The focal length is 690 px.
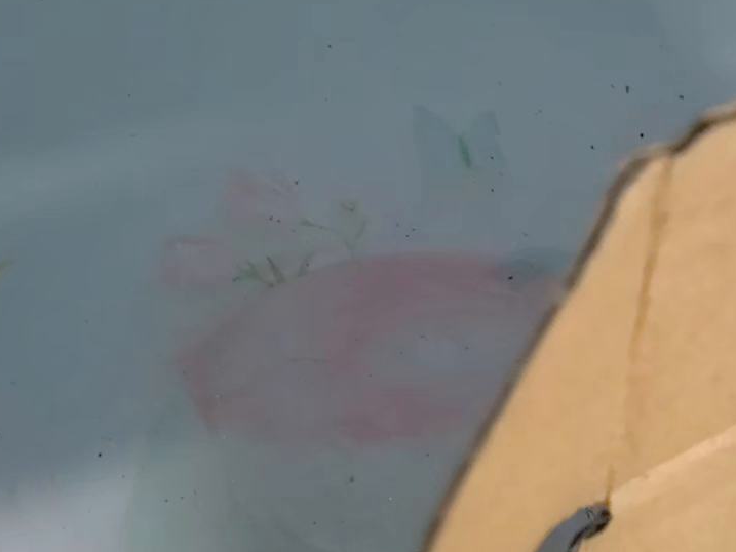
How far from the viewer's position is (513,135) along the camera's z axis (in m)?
0.346

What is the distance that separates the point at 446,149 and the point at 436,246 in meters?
0.049

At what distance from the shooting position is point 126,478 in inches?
9.92

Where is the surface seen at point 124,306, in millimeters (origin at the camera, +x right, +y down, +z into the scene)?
(-82, 14, 279)

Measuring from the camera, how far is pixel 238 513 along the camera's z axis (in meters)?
0.251

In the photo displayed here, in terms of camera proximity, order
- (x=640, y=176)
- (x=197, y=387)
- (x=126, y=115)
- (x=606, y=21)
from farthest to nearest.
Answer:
(x=606, y=21) → (x=126, y=115) → (x=197, y=387) → (x=640, y=176)

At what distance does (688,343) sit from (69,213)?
262 millimetres

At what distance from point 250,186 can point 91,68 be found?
0.070m

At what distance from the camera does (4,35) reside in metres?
0.319

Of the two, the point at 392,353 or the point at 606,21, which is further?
the point at 606,21

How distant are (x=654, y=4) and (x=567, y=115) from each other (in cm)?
10.7

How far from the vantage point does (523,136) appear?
34.6 cm

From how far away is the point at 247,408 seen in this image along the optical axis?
0.880 feet

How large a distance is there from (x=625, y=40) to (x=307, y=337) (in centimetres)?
24.3

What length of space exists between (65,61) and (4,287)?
0.090m

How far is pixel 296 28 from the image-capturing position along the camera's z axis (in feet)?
1.136

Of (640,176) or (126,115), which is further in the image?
(126,115)

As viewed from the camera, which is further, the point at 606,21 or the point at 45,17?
the point at 606,21

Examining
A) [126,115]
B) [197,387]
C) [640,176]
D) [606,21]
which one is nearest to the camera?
[640,176]

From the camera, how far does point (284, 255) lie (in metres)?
0.298

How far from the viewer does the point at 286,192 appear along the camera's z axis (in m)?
0.310

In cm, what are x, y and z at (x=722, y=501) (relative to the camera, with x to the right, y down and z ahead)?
(5.6, 3.3, 9.6)

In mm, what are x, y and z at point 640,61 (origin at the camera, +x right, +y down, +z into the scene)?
(153, -110, 384)
